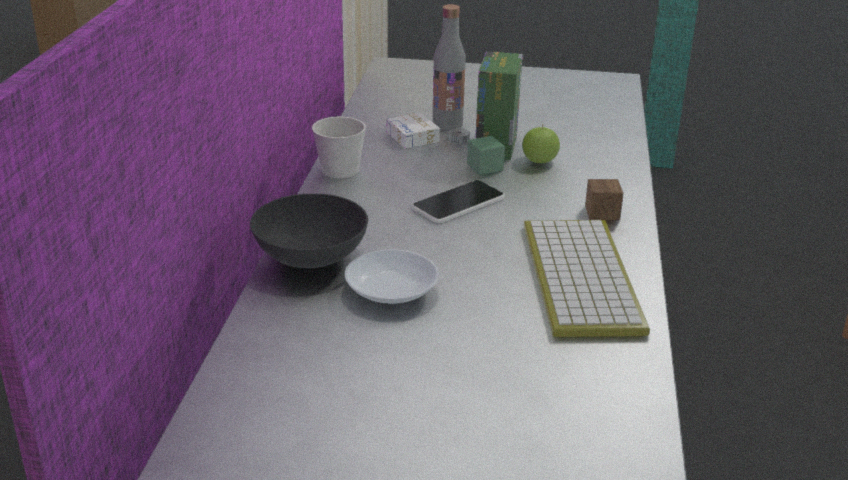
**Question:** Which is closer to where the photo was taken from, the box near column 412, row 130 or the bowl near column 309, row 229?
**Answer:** bowl

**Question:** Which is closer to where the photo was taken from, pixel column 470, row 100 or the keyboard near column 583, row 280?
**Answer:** keyboard near column 583, row 280

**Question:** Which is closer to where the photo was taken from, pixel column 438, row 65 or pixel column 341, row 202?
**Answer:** pixel column 341, row 202

